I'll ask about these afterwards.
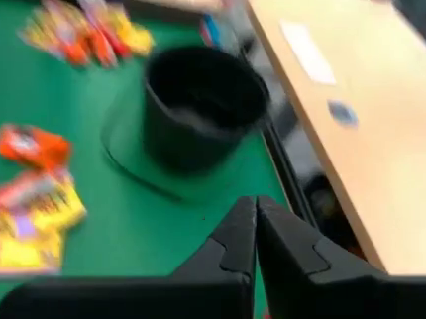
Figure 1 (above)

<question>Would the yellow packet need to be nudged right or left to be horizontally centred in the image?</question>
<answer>Right</answer>
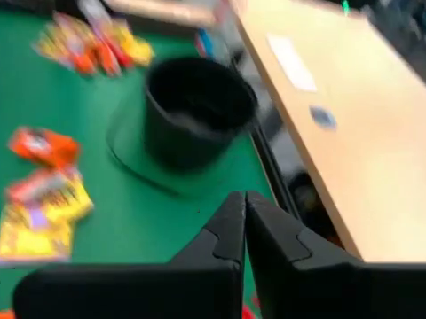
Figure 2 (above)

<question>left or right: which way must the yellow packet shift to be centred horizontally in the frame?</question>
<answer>Right</answer>
